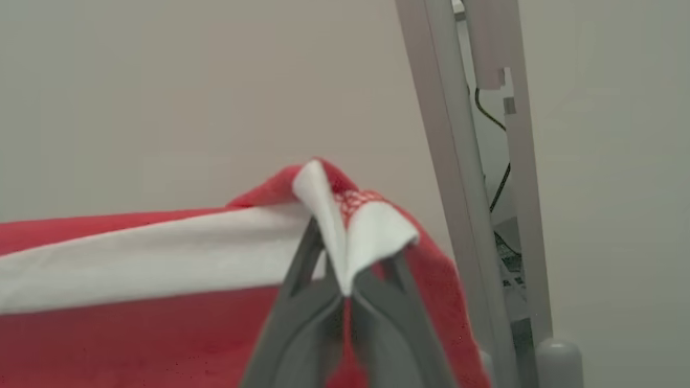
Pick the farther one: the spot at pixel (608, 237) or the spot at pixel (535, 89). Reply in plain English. The more distant is the spot at pixel (608, 237).
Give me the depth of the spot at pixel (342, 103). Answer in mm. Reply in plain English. 353 millimetres from the camera.
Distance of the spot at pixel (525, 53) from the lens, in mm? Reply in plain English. Looks like 310 millimetres.
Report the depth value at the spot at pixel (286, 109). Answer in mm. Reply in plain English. Maybe 364 millimetres.
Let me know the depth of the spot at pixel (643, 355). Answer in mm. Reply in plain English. I'd estimate 429 millimetres.
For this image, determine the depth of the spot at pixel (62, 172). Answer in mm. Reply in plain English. Depth: 443 millimetres.
